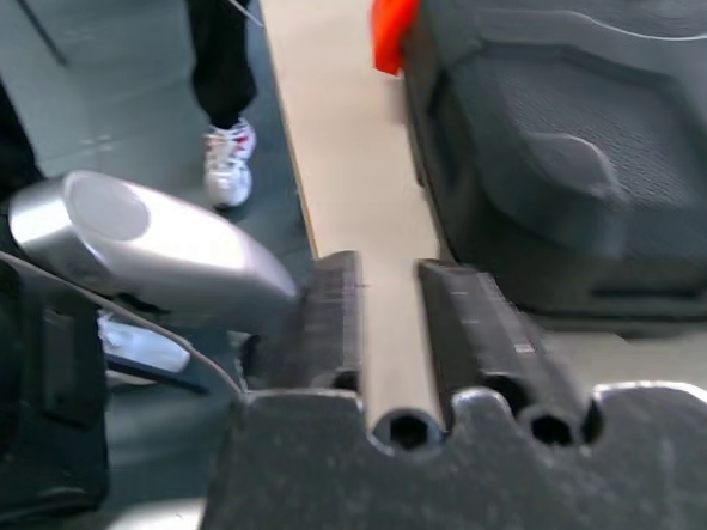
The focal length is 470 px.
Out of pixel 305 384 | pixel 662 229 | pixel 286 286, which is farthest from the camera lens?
pixel 286 286

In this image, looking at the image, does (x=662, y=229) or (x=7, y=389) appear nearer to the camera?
(x=662, y=229)

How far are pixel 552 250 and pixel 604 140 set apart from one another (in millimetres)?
39

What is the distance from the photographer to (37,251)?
12.21 inches

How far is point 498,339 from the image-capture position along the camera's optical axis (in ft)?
0.240

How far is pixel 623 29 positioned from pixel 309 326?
16.3 cm

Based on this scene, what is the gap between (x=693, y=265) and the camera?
0.128 m

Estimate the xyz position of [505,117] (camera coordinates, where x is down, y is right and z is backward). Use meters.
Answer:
(-0.044, 0.045, -0.138)

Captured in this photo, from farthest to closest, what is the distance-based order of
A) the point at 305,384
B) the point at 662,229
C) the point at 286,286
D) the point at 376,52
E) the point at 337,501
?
the point at 286,286
the point at 376,52
the point at 662,229
the point at 305,384
the point at 337,501

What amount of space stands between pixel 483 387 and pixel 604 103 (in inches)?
4.67

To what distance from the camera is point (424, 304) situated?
0.090m

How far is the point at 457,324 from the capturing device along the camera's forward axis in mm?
76

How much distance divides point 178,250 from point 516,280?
297 mm

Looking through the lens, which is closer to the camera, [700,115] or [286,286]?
[700,115]

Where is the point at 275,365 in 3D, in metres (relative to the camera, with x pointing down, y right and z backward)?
(0.015, -0.011, -0.070)

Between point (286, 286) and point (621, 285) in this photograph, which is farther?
point (286, 286)

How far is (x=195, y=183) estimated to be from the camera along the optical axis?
3.550 feet

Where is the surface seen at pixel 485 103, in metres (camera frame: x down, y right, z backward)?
(-0.049, 0.040, -0.143)

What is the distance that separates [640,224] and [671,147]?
0.104 ft

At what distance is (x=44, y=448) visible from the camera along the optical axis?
9.35 inches

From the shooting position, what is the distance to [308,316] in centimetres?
7.8

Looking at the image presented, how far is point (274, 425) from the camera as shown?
0.173ft

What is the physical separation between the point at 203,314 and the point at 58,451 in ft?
0.612
